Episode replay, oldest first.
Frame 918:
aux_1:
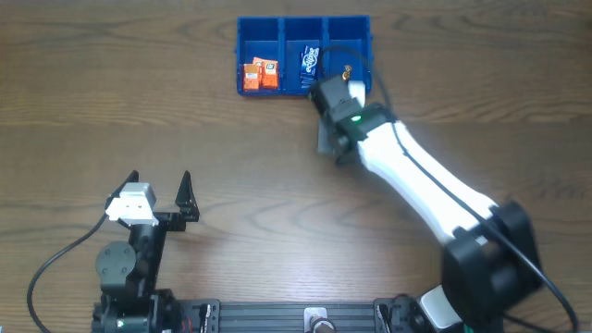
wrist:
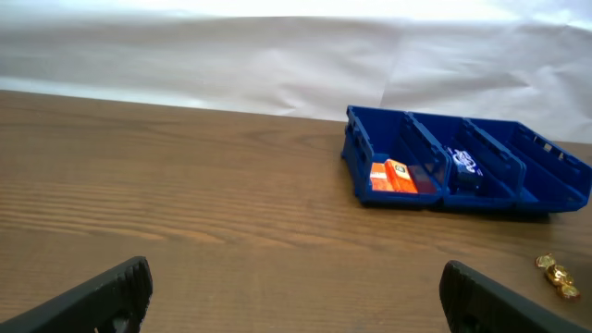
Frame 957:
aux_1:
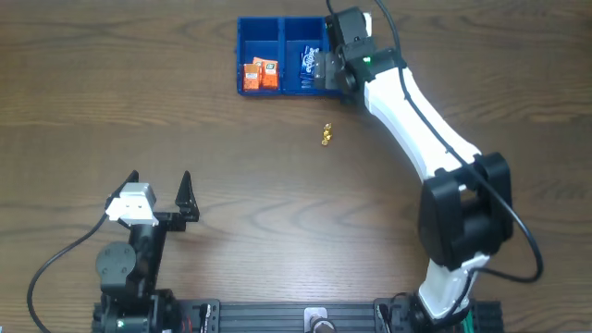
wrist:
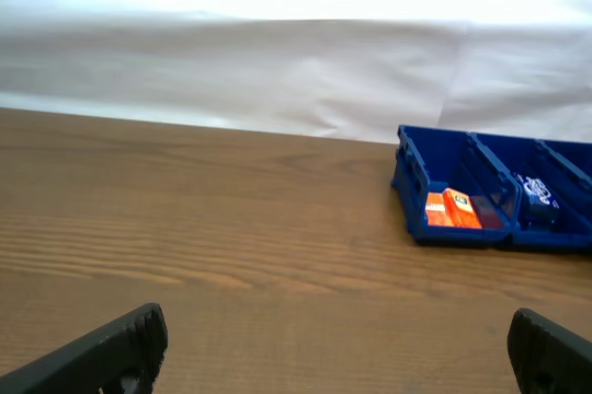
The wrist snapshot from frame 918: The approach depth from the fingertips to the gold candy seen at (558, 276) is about 18 cm.
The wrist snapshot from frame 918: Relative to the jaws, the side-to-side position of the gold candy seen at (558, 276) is 28 cm right.
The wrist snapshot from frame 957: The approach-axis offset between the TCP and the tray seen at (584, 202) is 29 cm.
